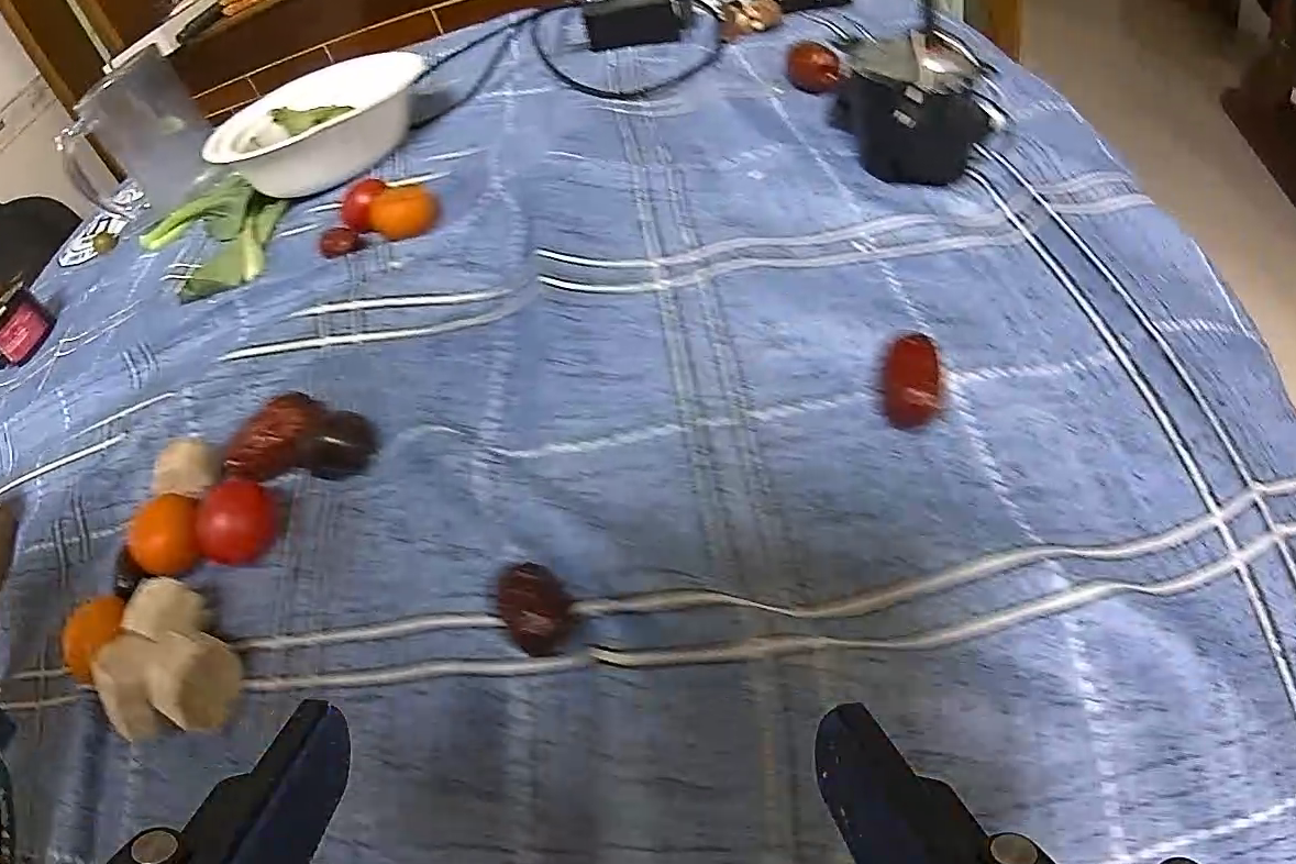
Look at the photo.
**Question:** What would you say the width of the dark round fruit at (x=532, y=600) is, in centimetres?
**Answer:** 1.9 centimetres

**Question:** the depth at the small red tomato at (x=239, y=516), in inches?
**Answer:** 8.5 inches

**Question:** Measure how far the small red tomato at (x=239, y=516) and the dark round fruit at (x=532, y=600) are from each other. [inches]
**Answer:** 4.6 inches

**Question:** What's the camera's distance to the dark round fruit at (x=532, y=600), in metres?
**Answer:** 0.178 metres

